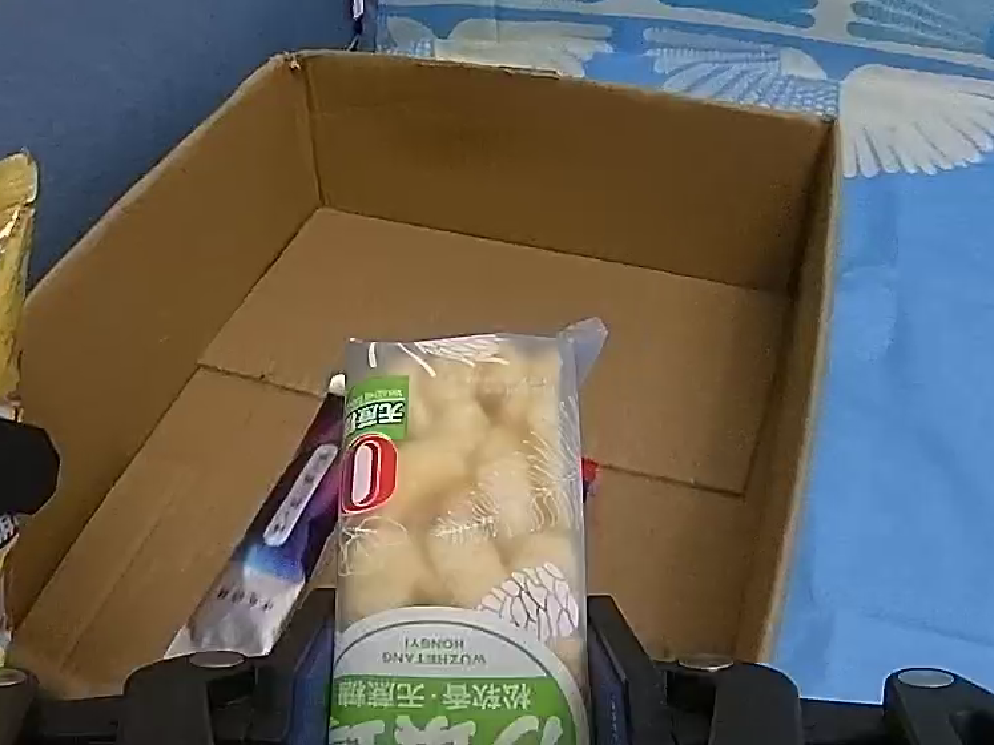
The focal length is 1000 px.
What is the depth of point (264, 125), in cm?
48.0
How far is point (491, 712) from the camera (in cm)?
11.7
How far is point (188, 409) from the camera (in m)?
0.45
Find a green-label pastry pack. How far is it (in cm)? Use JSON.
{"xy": [459, 555], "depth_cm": 13.2}
